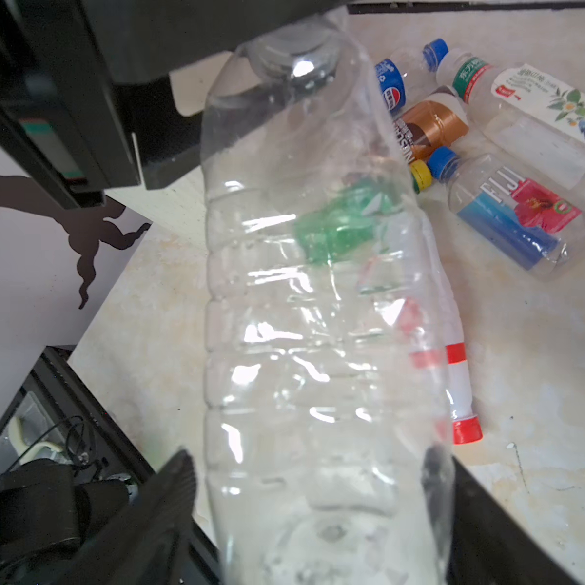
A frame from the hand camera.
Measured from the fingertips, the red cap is 22.9 centimetres away.
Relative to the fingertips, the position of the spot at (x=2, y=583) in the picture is lower.
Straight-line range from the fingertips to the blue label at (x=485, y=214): 29.0 centimetres.
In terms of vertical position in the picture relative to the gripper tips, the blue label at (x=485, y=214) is further up.
